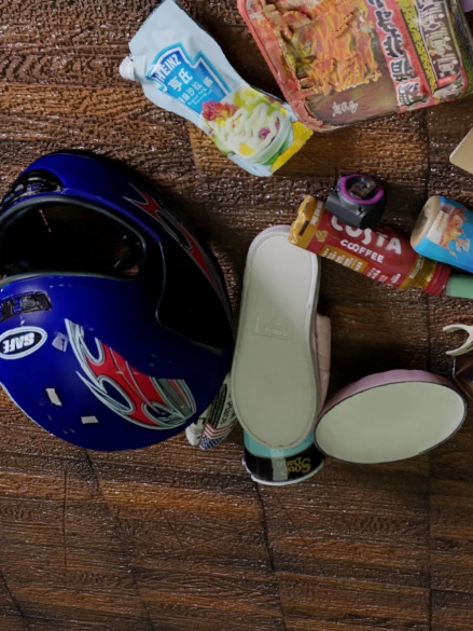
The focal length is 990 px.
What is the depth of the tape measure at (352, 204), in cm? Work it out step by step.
Edges: (325, 201), (386, 201)
True size: about 6.3 cm
Size in the image = 386 - 325 = 61 px
Distance from the camera = focal length * true size / size in the image = 990 * 6.3 / 61 = 102.2 cm
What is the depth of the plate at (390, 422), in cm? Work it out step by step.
Edges: (315, 433), (466, 403)
True size: about 19.0 cm
Size in the image = sqrt((466 - 315)^2 + (433 - 403)^2) = 154 px
Distance from the camera = focal length * true size / size in the image = 990 * 19.0 / 154 = 122.1 cm
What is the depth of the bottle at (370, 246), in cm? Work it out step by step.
Edges: (295, 217), (447, 284)
True size: about 17.7 cm
Size in the image = sqrt((447 - 295)^2 + (284 - 217)^2) = 166 px
Distance from the camera = focal length * true size / size in the image = 990 * 17.7 / 166 = 105.6 cm
